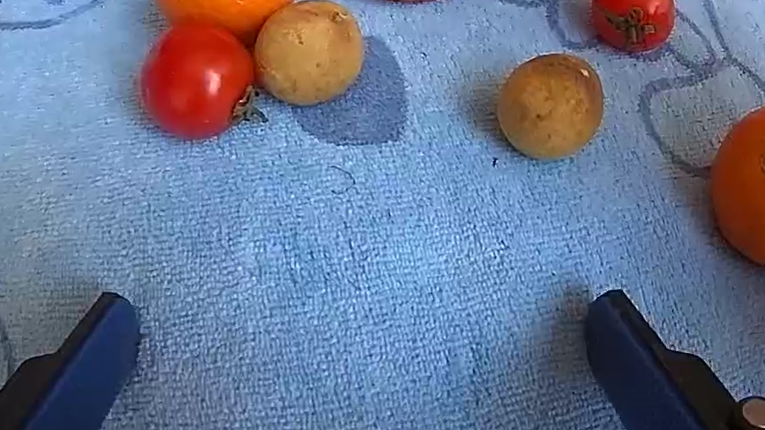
Prompt: Tell me if the red tomato at pixel x=197, y=73 would slide into a 4.1 cm opening without touching the sides. (Y/N)
Response: Y

